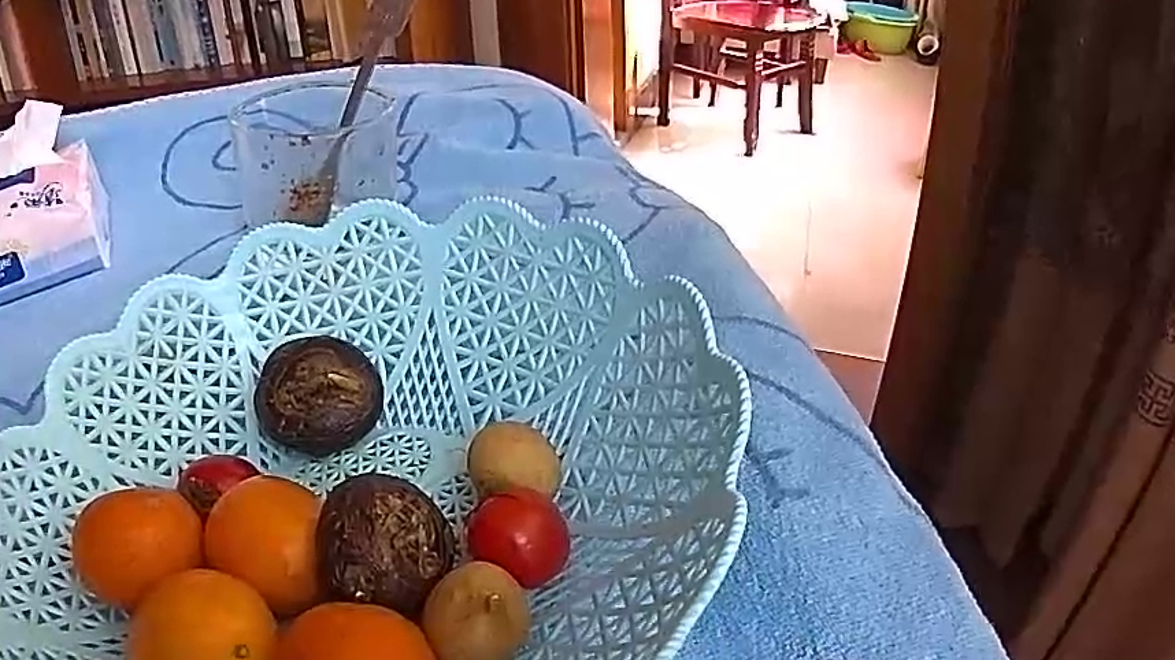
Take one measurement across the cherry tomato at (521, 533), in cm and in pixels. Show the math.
Real size: about 2.7 cm
Edges: (476, 507), (567, 561)
Apparent size = sqrt((567 - 476)^2 + (561 - 507)^2) = 106 px
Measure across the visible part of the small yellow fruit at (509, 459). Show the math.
Real size: about 2.6 cm
Edges: (467, 459), (559, 459)
Apparent size = 559 - 467 = 92 px
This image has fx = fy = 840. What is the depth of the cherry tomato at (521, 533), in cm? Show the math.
Depth = focal length * real size / apparent size = 840 * 2.7 / 106 = 21.4 cm
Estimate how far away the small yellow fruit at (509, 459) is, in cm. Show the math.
Depth = focal length * real size / apparent size = 840 * 2.6 / 92 = 23.7 cm
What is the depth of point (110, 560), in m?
0.209
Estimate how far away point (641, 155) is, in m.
2.437
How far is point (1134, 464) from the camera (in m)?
0.646
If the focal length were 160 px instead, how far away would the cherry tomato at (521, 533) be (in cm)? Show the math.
Depth = focal length * real size / apparent size = 160 * 2.7 / 106 = 4.1 cm
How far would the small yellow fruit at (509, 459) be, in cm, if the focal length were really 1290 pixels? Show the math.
Depth = focal length * real size / apparent size = 1290 * 2.6 / 92 = 36.5 cm
